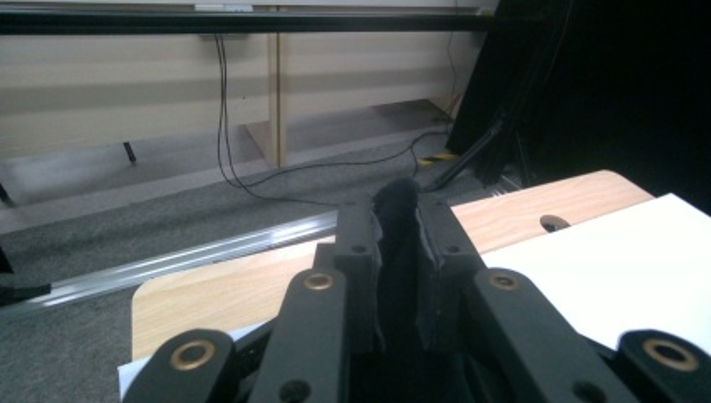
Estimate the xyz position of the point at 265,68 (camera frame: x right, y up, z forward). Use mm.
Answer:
(-320, 477, 1305)

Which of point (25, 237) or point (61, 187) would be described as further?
point (61, 187)

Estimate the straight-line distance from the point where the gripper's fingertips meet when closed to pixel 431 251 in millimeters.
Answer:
31

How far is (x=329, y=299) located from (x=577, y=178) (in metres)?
0.700

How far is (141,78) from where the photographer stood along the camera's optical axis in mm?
1119

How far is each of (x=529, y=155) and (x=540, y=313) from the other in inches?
66.47

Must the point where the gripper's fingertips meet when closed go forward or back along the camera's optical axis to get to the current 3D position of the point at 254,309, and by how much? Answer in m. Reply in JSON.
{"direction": "forward", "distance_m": 0.253}

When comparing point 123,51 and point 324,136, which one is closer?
point 123,51

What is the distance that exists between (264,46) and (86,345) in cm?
103.8

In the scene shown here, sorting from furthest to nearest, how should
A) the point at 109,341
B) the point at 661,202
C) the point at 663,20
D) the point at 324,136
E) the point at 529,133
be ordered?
1. the point at 324,136
2. the point at 529,133
3. the point at 663,20
4. the point at 109,341
5. the point at 661,202

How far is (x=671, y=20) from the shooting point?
42.28 inches

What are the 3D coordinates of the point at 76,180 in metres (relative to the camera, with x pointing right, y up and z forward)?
(-1.071, 0.077, 1.384)

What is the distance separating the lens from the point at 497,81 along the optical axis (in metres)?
1.438

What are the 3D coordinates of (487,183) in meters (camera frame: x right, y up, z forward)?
(0.621, 0.078, 1.702)

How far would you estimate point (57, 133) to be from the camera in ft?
3.603

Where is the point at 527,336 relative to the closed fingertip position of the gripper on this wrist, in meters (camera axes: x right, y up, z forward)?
(0.016, -0.015, -0.056)

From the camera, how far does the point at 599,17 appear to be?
1.239 m

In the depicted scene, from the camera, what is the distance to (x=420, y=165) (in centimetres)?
178.5

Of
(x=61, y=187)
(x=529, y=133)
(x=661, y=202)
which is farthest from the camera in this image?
(x=529, y=133)

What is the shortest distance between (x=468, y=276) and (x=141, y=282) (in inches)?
48.30

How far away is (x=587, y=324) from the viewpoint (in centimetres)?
38.0

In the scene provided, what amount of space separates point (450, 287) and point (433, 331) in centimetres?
1.2

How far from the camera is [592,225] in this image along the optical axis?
0.512 metres

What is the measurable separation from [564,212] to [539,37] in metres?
1.010

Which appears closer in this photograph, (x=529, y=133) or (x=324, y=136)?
(x=529, y=133)

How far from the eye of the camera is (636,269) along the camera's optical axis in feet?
1.489

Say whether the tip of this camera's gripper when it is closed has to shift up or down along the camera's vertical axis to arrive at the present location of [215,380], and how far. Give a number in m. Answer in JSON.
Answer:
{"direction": "down", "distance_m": 0.019}
